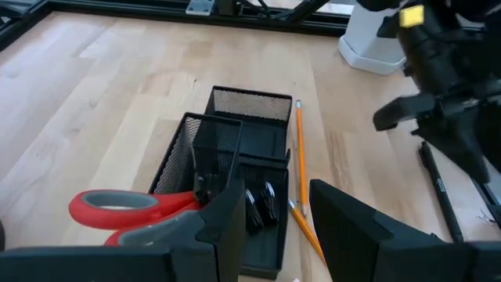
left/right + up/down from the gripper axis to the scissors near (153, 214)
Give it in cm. It's 6.8cm to the left and 3.4cm down.
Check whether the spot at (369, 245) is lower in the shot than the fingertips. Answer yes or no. Yes.
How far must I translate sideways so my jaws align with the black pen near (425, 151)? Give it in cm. 22.1cm to the right.
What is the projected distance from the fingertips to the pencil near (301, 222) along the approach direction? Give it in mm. I'd say 127mm.
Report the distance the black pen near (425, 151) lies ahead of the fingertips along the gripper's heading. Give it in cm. Close to 21.8cm.
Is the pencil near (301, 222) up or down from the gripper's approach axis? It's down.
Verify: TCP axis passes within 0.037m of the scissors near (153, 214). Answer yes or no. No.
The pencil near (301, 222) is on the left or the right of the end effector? Going by the photo, right.
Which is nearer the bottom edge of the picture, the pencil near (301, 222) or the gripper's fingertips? The pencil near (301, 222) is closer to the bottom edge than the gripper's fingertips.
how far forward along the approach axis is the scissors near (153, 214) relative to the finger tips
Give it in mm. 28mm forward.
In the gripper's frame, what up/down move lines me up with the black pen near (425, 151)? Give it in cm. It's 7.0cm down.
